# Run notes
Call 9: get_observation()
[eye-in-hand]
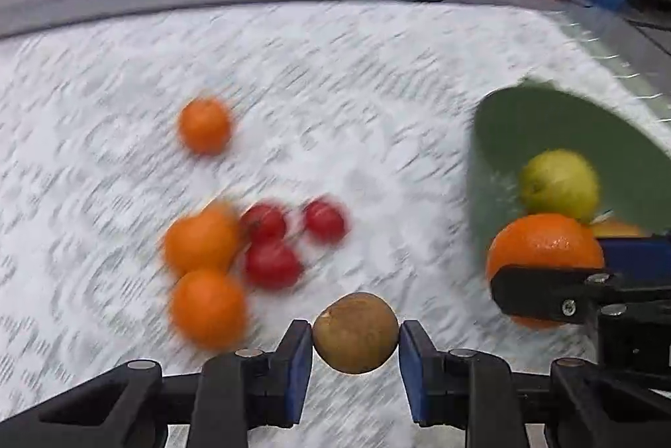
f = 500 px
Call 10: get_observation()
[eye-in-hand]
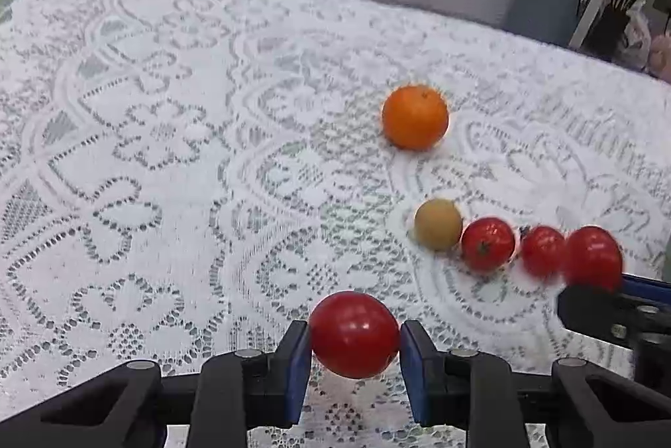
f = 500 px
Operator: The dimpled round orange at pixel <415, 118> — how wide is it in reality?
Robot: ~0.045 m
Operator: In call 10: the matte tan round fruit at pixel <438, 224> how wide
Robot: ~0.026 m
